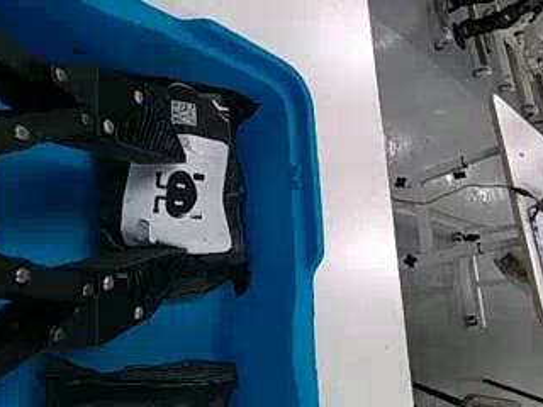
In this image, the depth of the spot at pixel (499, 60) is roughly 332.5 centimeters.
The estimated distance from the spot at pixel (248, 365) to the spot at pixel (499, 60) is 408.7 centimeters.
Looking through the camera, the spot at pixel (440, 307) is about 173.9 centimeters away.
Straight-line distance, the spot at pixel (345, 290) to the spot at pixel (382, 258): 6.5 centimeters.
Looking through the camera, the spot at pixel (345, 290) is about 31.3 centimeters away.
The spot at pixel (440, 307) and the spot at pixel (204, 50) are 186.4 centimeters apart.
